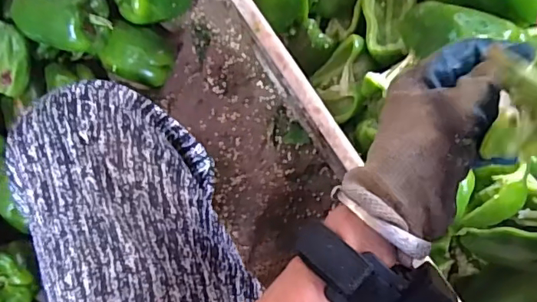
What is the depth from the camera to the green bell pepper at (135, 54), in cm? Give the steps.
Edges: (100, 47), (171, 72)
Physical size parallel to the image plane ~ 11.0 cm
Apparent size = sqrt((171 - 100)**2 + (72 - 47)**2) = 75 px
Focal length ~ 510 px
Depth = focal length * physical size / apparent size = 510 * 11.0 / 75 = 74.8 cm
